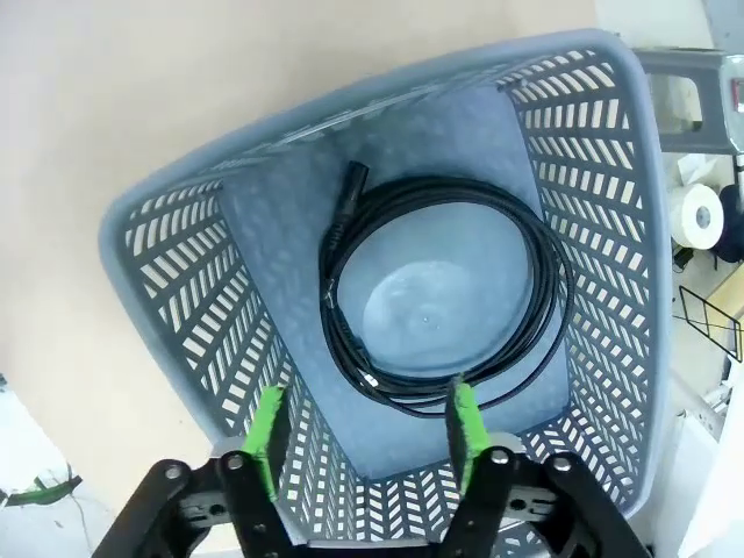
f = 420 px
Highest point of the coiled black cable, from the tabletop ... 1.7 cm
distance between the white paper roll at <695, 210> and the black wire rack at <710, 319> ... 46.8 cm
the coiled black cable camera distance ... 25.4 cm
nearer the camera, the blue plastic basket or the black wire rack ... the blue plastic basket
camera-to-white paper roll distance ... 107.8 cm
